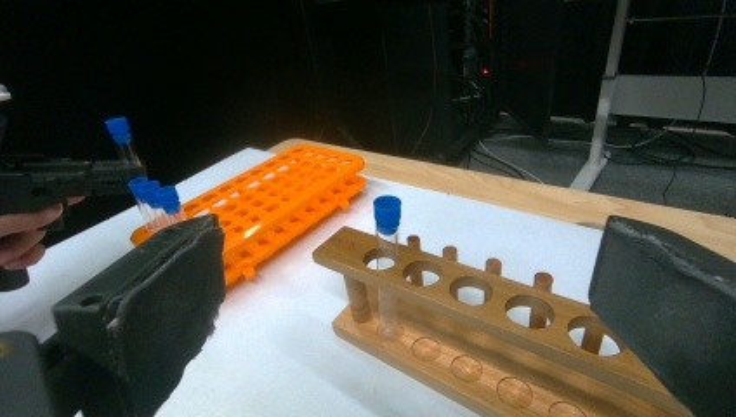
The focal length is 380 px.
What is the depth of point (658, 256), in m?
0.069
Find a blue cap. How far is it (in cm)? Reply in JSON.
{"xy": [387, 204], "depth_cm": 21.5}
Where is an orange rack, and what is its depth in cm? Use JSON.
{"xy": [285, 195], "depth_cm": 40.5}
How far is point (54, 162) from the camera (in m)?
0.328
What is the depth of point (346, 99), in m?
1.678
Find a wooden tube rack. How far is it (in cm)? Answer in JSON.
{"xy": [509, 367], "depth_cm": 23.6}
